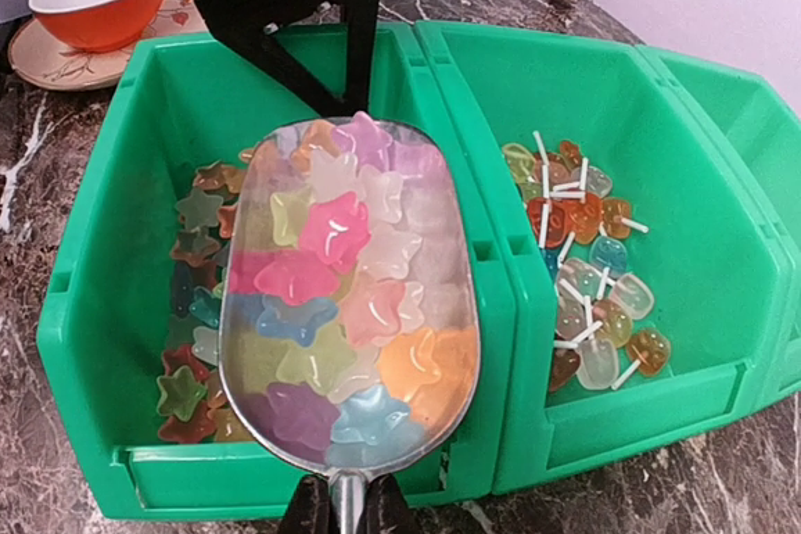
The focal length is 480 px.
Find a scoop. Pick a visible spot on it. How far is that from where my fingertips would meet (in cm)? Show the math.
Where the fingertips would meet: pixel (346, 494), depth ≈ 9.4 cm
Scoop: pixel (349, 343), depth ≈ 10.4 cm
Ahead = object depth - fingertip depth = 10.4 - 9.4 = 1.0 cm
Right of the fingertips ≈ 0.1 cm
Down from the fingertips ≈ -3.2 cm
Distance = sqrt(ahead^2 + right^2 + down^2) = sqrt(1.0^2 + 0.1^2 + (-3.2)^2) = 3.4 cm
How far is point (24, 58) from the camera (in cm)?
30.4
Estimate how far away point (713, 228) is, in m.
0.156
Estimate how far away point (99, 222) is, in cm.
12.7
